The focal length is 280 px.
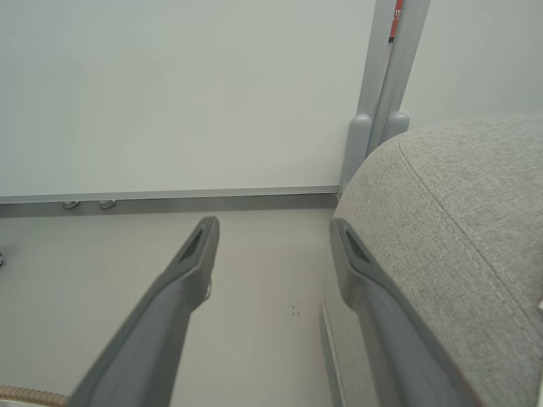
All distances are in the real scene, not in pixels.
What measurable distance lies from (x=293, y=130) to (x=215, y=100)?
15.1 centimetres

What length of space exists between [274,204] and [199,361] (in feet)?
1.230

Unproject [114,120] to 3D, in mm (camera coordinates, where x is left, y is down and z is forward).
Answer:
(283, -151, 489)

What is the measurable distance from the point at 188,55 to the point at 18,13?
0.252 m

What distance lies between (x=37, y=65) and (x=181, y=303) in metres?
0.555

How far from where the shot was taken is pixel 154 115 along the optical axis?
48.7 cm

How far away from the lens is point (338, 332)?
0.282 m

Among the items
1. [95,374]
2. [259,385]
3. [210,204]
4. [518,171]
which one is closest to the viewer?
[95,374]

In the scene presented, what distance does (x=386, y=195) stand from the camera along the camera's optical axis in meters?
0.222

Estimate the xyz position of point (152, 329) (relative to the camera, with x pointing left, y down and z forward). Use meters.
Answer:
(0.028, 0.030, 0.065)

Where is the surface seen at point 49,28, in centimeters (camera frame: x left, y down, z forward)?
(33.4, -26.4, 39.3)

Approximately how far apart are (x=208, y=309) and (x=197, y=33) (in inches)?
17.41

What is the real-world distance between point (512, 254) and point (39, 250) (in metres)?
0.760

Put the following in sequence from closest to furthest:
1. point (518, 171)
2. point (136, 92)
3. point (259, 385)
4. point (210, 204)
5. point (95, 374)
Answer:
1. point (95, 374)
2. point (518, 171)
3. point (259, 385)
4. point (136, 92)
5. point (210, 204)

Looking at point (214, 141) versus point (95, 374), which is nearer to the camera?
point (95, 374)

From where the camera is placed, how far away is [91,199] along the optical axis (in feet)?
1.978

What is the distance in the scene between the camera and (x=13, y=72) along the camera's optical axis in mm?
427

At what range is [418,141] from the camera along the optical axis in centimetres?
23.7

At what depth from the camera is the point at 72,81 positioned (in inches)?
17.44

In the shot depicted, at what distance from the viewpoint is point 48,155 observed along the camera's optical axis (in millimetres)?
528

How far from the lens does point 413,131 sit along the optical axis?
258mm

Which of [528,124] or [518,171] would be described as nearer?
[518,171]

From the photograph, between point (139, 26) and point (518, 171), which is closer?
point (518, 171)
